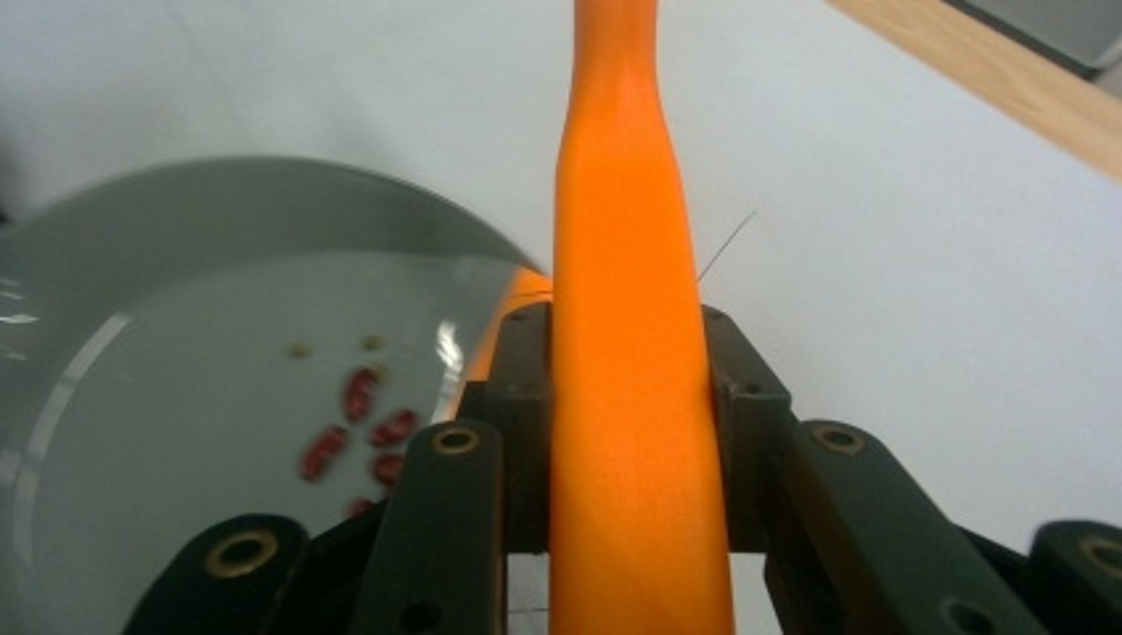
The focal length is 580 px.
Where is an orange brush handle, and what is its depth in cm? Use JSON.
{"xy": [636, 514], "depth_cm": 7.3}
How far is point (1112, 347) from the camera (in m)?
0.205
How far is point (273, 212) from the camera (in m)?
0.215
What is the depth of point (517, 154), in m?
0.242
